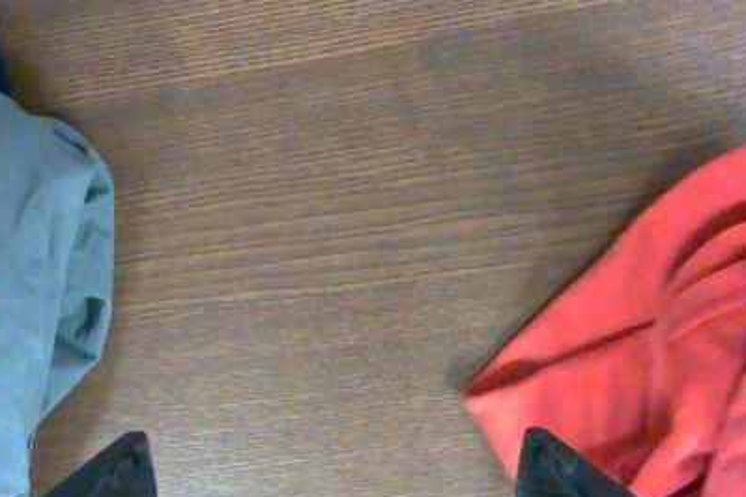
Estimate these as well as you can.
Query: If the gripper moves 50 mm in the direction it points, is it still short of the fabric @ column 722, row 367, or not?
Result: Yes.
Query: Need the left-right offset of the fabric @ column 722, row 367 wrt the fingertips. I need it in mm. Positive means right.
Result: +137
